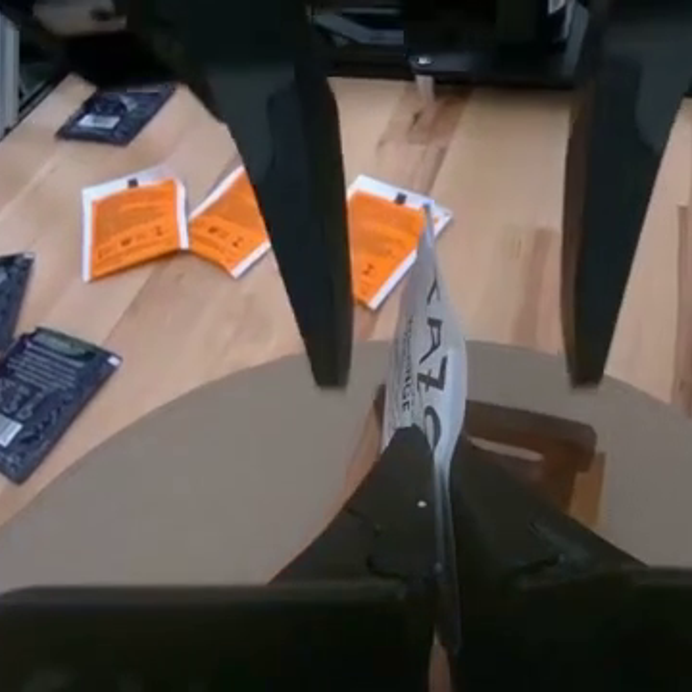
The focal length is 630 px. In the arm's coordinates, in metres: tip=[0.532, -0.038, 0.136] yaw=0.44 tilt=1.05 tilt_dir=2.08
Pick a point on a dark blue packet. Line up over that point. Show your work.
Dark blue packet: at (2, 425)
Where the gripper would land: (427, 456)
Offset right in the picture ≈ -0.203 m
Offset up in the picture ≈ 0.106 m
Picture right, in the arm's axes = (cos(yaw), sin(yaw)) = (cos(0.44), sin(0.44)) = (0.905, 0.426)
Picture up, in the arm's axes = (-sin(yaw), cos(yaw)) = (-0.426, 0.905)
Move = offset right · picture right + offset up · picture up = -0.203 · (0.905, 0.426) + 0.106 · (-0.426, 0.905) = (-0.229, 0.009) m
Target = tip + move = (0.532, -0.038) + (-0.229, 0.009) = (0.303, -0.029) m
Length of the move = √((-0.229)² + 0.009²) = 0.229 m
Already lined up (within 0.02 m)? 0.229 ≥ 0.02, so no
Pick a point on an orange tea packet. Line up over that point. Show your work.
Orange tea packet: at (135, 231)
Where the gripper would land: (427, 456)
Offset right in the picture ≈ -0.166 m
Offset up in the picture ≈ 0.236 m
Picture right, in the arm's axes = (cos(yaw), sin(yaw)) = (cos(0.44), sin(0.44)) = (0.905, 0.426)
Picture up, in the arm's axes = (-sin(yaw), cos(yaw)) = (-0.426, 0.905)
Move = offset right · picture right + offset up · picture up = -0.166 · (0.905, 0.426) + 0.236 · (-0.426, 0.905) = (-0.251, 0.143) m
Target = tip + move = (0.532, -0.038) + (-0.251, 0.143) = (0.281, 0.105) m
Length of the move = √((-0.251)² + 0.143²) = 0.289 m
Already lined up (within 0.02 m)? 0.289 ≥ 0.02, so no
